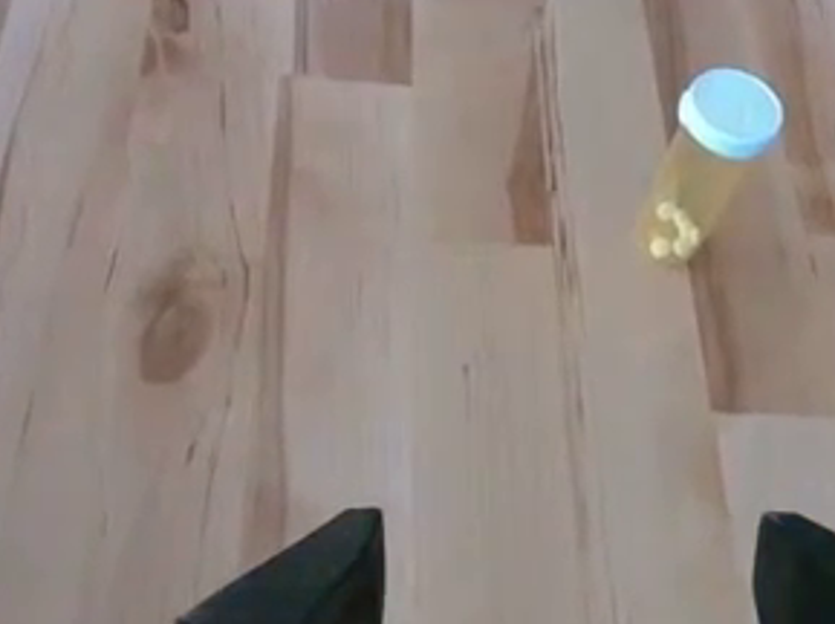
<question>width of the yellowish bottle (centimeters)? Leave out the unit.</question>
<answer>2.3</answer>
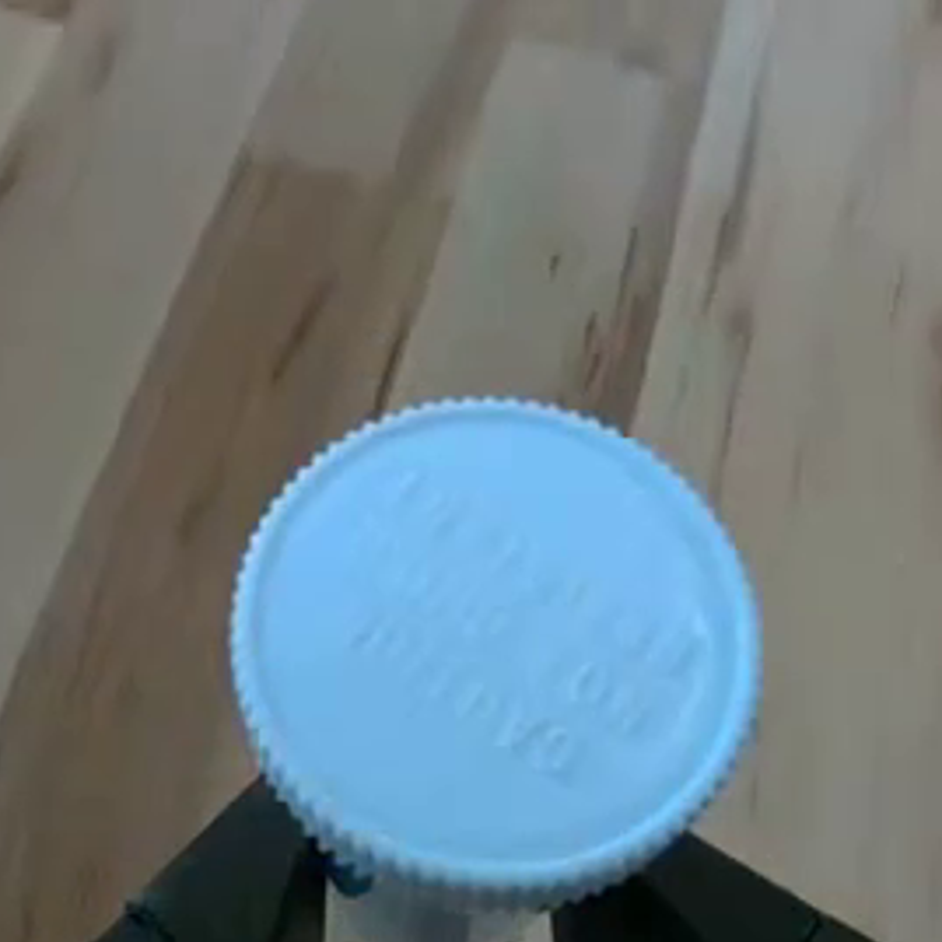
<question>width of the white cap (centimeters)? Leave out the unit.</question>
<answer>3.1</answer>
